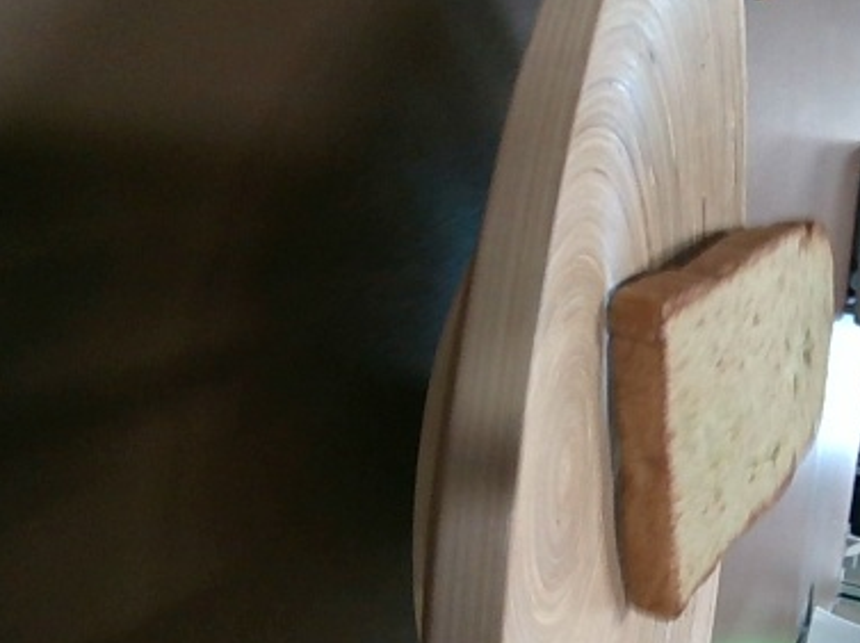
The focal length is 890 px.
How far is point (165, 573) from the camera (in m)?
0.154
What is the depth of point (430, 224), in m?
0.216
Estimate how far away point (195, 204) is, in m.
0.149
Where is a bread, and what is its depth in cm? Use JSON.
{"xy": [717, 338], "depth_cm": 25.0}
